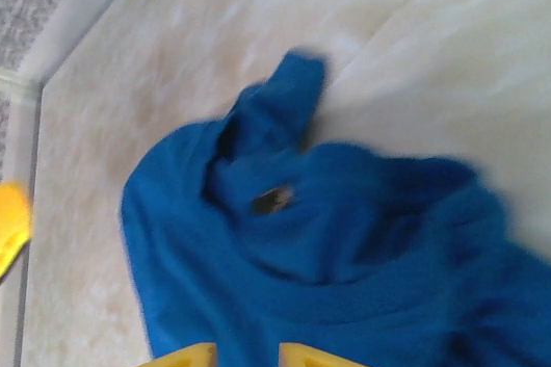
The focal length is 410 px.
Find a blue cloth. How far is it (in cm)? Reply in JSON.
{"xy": [387, 267], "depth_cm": 14.1}
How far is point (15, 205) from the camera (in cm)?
22.0
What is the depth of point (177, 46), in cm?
39.6
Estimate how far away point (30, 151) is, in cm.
74.7
